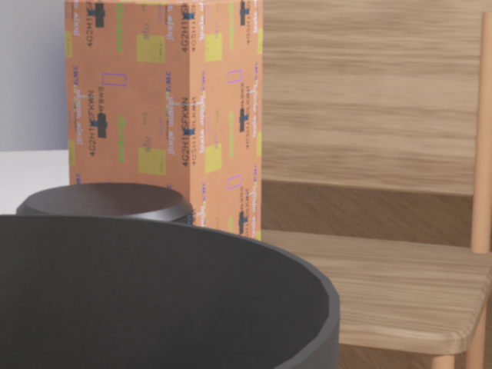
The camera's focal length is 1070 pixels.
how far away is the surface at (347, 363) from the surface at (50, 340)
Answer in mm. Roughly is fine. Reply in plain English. The surface at (50, 340) and the surface at (347, 363) are 2070 mm apart.
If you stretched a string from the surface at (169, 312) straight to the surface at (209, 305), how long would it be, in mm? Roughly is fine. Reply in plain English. The actual distance between the surface at (169, 312) and the surface at (209, 305) is close to 19 mm.
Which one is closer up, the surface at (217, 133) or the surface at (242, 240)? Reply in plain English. Looking at the surface at (217, 133) and the surface at (242, 240), the camera sits closer to the surface at (242, 240).
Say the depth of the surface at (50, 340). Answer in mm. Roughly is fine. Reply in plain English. In this image, the depth of the surface at (50, 340) is roughly 408 mm.
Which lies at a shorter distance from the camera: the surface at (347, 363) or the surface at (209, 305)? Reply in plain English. Measured from the camera, the closer of the surface at (347, 363) and the surface at (209, 305) is the surface at (209, 305).
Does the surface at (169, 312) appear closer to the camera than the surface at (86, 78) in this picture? yes
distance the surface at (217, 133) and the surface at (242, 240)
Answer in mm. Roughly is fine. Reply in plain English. The segment joining the surface at (217, 133) and the surface at (242, 240) has a length of 137 mm.
